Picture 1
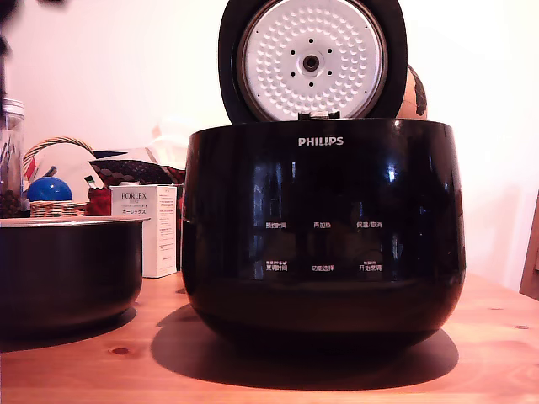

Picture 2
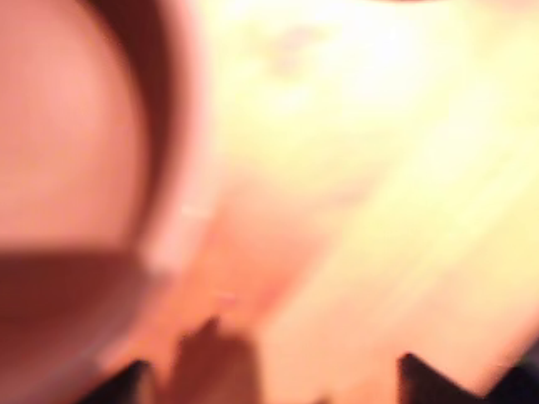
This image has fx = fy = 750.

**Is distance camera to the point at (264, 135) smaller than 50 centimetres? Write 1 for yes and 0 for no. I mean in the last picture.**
1

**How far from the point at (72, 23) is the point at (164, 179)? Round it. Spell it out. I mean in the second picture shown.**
Seven centimetres.

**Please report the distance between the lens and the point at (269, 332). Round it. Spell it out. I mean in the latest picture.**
Thirty-one centimetres.

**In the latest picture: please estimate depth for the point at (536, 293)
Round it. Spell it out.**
Thirty-two centimetres.

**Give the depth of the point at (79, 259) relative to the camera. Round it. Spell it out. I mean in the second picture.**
Twenty-nine centimetres.

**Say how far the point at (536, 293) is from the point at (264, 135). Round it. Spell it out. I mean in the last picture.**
Thirteen centimetres.

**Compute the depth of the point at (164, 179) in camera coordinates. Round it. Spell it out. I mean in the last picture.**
Thirty centimetres.

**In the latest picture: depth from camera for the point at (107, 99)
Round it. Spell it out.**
Twenty-nine centimetres.

